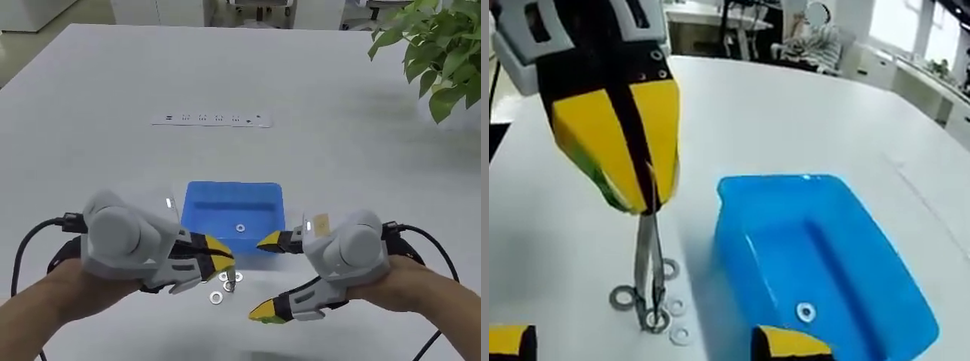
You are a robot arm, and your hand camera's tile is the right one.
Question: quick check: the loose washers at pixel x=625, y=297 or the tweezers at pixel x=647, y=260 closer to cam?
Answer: The tweezers

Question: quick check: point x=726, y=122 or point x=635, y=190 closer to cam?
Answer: Point x=635, y=190

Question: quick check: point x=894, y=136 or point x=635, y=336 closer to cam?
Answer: Point x=635, y=336

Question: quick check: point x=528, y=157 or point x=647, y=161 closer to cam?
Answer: Point x=647, y=161

